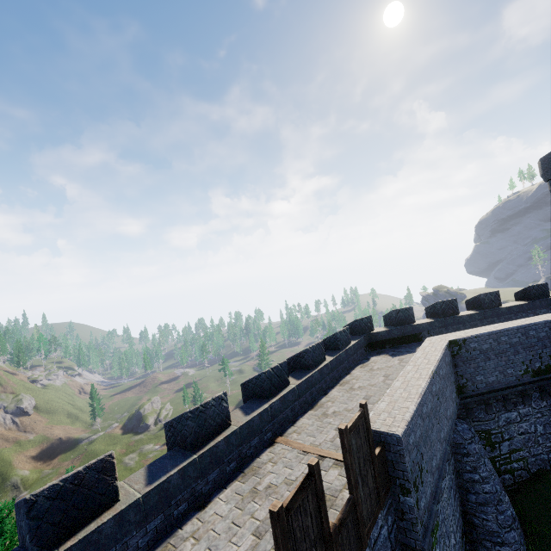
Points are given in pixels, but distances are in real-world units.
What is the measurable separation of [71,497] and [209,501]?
9.75 feet

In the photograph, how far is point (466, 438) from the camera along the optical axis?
11.9 metres

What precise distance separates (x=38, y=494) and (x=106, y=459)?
1027mm

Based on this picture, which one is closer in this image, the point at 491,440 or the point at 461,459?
the point at 461,459

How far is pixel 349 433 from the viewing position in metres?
5.20

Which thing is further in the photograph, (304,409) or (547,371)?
(547,371)

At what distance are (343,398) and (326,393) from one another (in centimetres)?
92

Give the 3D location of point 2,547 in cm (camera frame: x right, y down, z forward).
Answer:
(-898, 893, 905)

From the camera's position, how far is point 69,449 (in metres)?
68.6

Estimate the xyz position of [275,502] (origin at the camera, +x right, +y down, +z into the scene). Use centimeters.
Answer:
(1, 294, 357)

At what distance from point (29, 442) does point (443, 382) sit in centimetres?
9413

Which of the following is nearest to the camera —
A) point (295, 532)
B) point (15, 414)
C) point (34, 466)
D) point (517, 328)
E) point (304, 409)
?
point (295, 532)

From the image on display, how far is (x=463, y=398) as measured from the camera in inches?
490

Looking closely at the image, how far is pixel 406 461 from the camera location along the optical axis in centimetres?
616

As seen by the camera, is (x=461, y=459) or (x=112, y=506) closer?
(x=112, y=506)

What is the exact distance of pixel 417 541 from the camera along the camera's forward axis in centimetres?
610

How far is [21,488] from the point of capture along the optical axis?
56.8 meters

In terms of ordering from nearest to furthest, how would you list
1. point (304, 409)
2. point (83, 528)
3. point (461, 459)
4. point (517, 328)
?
1. point (83, 528)
2. point (304, 409)
3. point (461, 459)
4. point (517, 328)

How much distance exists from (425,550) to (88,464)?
7.31 metres

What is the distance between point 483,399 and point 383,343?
5102 mm

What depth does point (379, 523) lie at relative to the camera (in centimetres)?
573

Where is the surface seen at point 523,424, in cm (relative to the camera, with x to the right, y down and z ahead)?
(1191, 712, 1321)

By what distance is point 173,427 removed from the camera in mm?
7211
